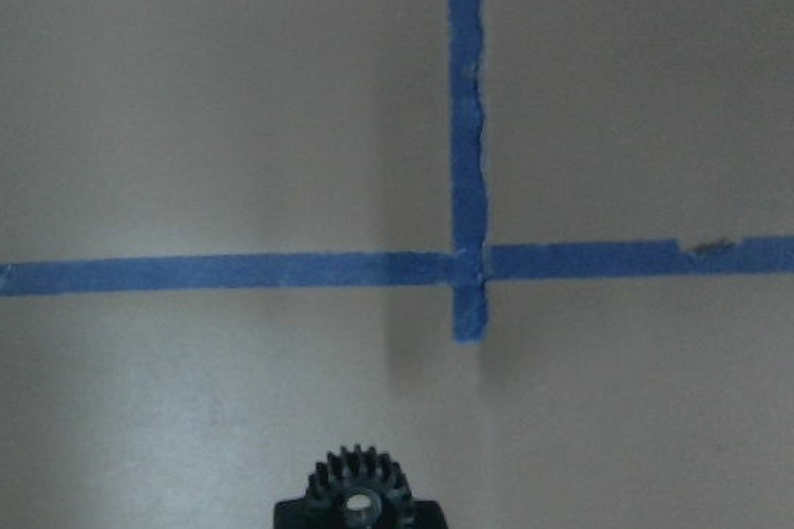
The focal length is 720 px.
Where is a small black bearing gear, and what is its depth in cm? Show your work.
Pixel: (359, 503)
Edge pixels: (310, 517), (409, 490)
Span in pixels = √((409 − 310)² + (517 − 490)²) = 103 px
Actual span ≈ 2.2 cm
Distance from the camera = focal length × actual span / span in pixels = 720 × 2.2 / 103 = 15.4 cm
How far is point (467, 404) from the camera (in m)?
0.20
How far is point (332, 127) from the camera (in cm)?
19.9
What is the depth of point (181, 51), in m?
0.20
